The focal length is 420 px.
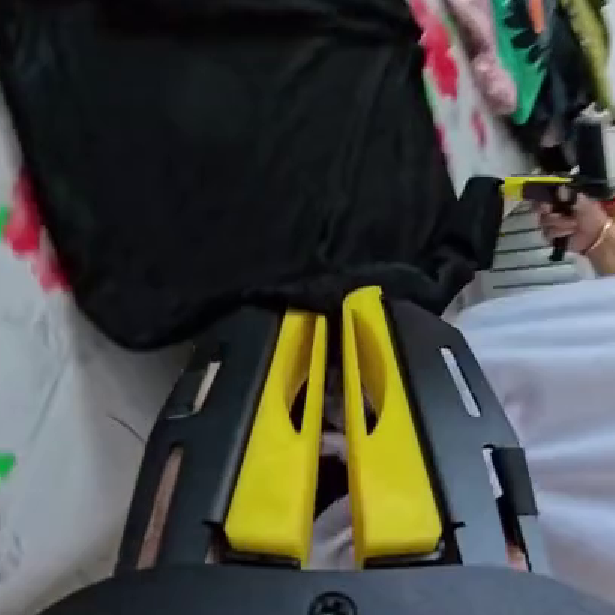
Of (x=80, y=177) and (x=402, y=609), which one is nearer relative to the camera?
(x=402, y=609)

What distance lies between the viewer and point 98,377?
219 mm

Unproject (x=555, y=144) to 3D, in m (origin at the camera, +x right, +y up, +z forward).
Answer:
(0.727, 0.476, 1.049)

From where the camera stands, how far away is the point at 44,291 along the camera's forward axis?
0.663 feet

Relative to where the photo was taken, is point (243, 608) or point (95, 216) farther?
point (95, 216)

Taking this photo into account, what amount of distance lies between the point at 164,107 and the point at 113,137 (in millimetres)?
47

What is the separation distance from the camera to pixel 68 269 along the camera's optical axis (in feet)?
0.697

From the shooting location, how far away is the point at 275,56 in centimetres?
34.2

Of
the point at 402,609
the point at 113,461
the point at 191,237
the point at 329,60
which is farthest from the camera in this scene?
the point at 329,60

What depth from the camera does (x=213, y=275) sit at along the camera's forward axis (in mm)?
288

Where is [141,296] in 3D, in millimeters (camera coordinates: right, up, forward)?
(-99, 6, 243)

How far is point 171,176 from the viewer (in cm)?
26.6

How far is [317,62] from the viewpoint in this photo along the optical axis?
1.266 ft

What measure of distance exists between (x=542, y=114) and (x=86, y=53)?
1.146 meters

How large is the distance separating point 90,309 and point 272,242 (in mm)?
154

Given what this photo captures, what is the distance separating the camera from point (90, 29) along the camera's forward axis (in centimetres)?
21.5

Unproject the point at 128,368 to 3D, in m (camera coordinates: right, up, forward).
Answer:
(-0.105, -0.036, 0.234)

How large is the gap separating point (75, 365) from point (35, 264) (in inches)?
2.27

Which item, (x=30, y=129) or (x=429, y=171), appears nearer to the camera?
(x=30, y=129)

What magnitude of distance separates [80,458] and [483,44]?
99.4 centimetres

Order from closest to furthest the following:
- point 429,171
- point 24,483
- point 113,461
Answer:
1. point 24,483
2. point 113,461
3. point 429,171

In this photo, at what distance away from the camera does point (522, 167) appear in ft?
3.528

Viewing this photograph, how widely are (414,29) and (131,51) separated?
18.02 inches
